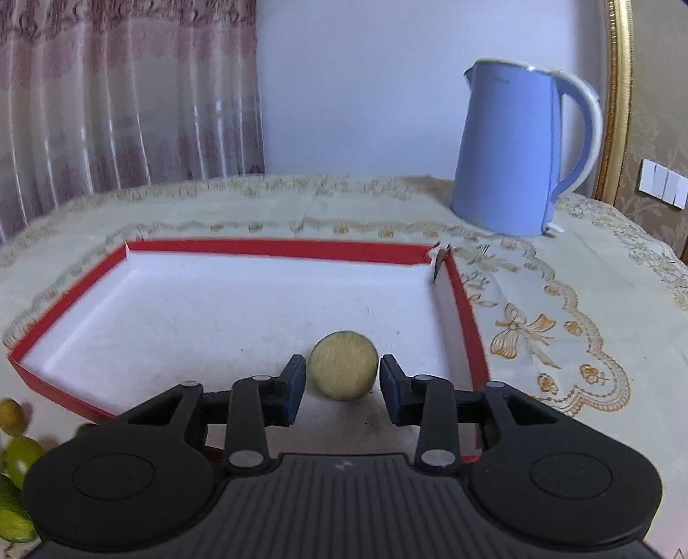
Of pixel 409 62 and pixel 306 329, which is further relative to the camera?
pixel 409 62

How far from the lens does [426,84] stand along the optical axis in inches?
34.74

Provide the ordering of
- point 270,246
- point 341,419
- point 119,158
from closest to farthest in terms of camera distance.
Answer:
point 341,419, point 270,246, point 119,158

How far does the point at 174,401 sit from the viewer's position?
0.08 metres

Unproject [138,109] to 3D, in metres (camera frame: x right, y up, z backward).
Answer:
(-0.637, 0.530, -0.767)

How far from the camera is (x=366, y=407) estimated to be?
17.4cm

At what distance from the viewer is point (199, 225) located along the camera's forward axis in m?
0.40

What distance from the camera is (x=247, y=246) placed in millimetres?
282

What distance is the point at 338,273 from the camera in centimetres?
28.0

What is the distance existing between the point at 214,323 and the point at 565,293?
1.055ft

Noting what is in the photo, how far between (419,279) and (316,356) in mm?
150

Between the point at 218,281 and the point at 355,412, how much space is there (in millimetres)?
178

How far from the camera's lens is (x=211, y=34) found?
886 mm

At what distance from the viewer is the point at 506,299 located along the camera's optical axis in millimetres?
262

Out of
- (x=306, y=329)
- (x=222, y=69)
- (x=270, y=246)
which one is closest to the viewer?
(x=306, y=329)

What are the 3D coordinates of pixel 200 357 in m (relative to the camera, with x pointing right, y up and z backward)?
(-0.098, -0.053, -0.204)

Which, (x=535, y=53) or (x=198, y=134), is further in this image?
(x=198, y=134)

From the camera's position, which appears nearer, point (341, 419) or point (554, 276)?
point (341, 419)

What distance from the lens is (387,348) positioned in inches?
8.47

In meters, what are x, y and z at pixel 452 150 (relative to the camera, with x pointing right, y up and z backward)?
(0.352, 0.420, -0.963)

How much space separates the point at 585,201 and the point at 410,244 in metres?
0.59

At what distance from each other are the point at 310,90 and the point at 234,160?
1.386ft

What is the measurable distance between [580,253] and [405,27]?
89.8cm
